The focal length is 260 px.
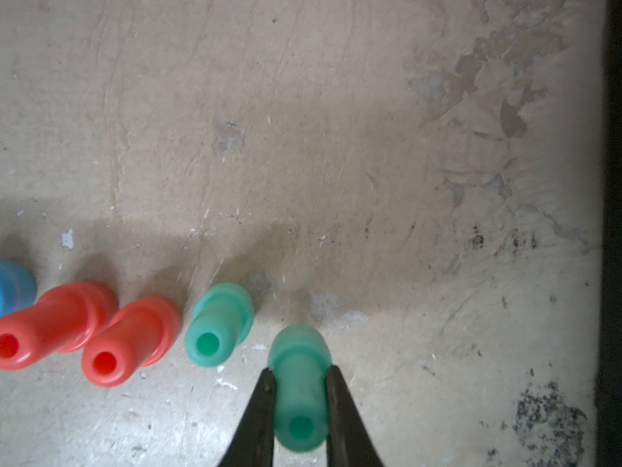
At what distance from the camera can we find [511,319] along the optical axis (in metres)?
0.153

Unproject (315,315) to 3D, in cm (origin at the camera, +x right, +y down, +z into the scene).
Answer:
(0.2, 3.9, 13.5)

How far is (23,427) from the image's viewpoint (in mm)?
113

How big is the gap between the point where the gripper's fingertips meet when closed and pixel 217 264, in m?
0.063

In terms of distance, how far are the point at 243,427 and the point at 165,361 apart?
0.078m

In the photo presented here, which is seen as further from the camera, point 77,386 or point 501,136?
point 501,136

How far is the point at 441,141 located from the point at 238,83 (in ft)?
0.358

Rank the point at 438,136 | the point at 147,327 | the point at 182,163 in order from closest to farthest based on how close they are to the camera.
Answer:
the point at 147,327
the point at 182,163
the point at 438,136

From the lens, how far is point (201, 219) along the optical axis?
0.124 m

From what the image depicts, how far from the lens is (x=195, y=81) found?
0.123m

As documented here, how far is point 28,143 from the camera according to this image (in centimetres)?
11.2

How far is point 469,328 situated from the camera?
0.489 ft

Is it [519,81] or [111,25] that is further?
[519,81]

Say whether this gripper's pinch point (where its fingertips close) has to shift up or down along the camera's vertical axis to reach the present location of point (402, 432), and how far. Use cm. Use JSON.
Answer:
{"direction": "down", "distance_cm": 4.9}

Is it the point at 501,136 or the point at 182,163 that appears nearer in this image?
the point at 182,163

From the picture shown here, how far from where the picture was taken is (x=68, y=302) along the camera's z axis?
0.096 meters

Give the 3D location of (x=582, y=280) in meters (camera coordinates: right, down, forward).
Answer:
(0.156, 0.025, 0.160)

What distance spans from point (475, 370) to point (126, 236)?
193 mm

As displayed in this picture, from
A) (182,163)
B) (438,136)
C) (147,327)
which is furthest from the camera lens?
(438,136)

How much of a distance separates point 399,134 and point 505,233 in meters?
0.079

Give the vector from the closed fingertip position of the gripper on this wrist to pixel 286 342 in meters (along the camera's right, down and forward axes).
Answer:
(-0.005, -0.012, 0.004)

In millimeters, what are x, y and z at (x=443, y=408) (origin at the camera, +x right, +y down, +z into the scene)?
(72, 89, 148)

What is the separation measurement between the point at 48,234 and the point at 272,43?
0.135 m

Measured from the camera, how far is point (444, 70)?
5.69 inches

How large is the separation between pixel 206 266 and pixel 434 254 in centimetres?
11.9

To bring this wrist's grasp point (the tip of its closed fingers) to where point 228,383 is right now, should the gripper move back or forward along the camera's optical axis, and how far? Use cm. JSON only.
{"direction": "forward", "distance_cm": 3.3}

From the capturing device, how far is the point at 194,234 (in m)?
0.124
